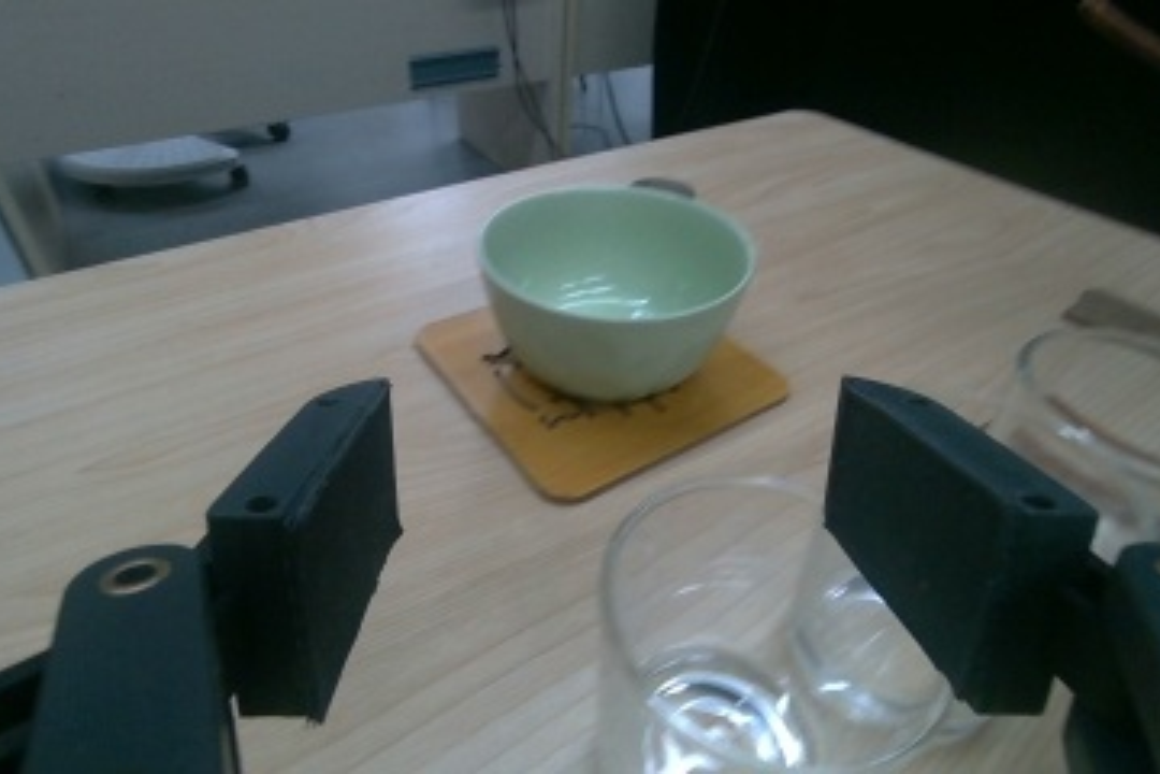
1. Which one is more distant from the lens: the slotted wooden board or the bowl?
The bowl.
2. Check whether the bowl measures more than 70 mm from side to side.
Yes.
